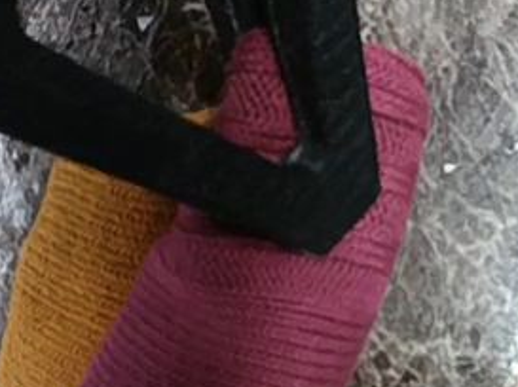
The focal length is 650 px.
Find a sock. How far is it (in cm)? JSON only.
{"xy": [226, 361], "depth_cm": 9.1}
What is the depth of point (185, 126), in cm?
7.5
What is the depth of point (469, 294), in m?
0.12
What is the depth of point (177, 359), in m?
0.09
